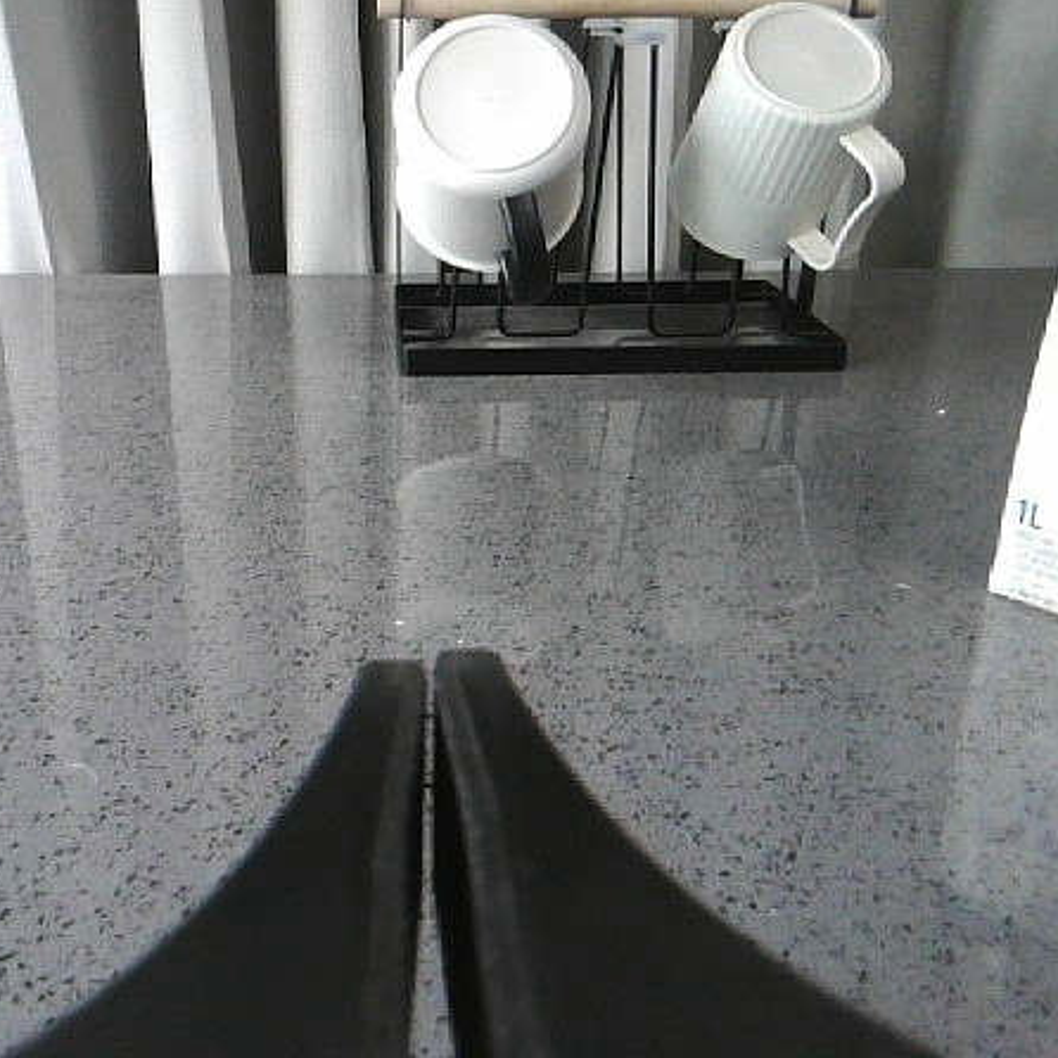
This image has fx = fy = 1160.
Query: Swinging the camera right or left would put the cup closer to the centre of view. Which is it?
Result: Right
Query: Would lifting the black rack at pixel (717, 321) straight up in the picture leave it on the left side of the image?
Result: No
